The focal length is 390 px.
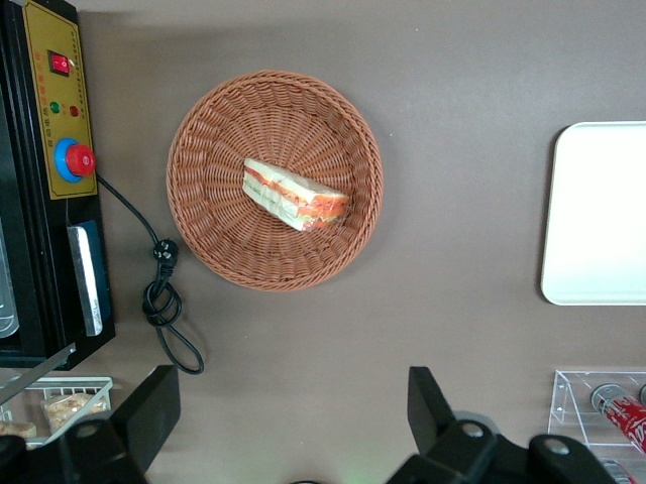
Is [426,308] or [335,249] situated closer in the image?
[335,249]

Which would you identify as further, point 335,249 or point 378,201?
point 335,249

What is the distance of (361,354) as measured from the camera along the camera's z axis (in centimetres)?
62.9

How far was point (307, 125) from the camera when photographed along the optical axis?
54.4cm

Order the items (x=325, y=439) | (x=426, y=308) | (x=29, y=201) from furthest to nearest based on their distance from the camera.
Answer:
(x=325, y=439) → (x=426, y=308) → (x=29, y=201)

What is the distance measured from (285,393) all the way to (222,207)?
0.323m

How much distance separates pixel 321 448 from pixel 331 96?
22.24 inches

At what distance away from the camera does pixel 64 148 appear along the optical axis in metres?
0.499

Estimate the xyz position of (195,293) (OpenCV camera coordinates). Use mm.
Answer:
(-207, 74, 621)

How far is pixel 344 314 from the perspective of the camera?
0.616m

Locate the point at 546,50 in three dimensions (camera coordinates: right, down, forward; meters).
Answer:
(0.298, -0.265, 0.525)

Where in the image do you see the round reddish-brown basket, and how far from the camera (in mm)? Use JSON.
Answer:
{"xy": [213, 243], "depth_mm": 564}

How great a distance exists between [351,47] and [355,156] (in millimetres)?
151

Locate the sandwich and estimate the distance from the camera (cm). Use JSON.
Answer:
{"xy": [295, 195], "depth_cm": 46.5}

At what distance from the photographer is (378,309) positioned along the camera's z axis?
612mm

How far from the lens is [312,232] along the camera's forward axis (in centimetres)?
57.5

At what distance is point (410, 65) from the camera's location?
0.537m

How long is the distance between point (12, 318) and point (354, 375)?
48.3 centimetres

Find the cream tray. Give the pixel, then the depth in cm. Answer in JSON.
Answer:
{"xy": [601, 216], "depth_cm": 56.4}

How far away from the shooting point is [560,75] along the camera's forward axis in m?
0.530
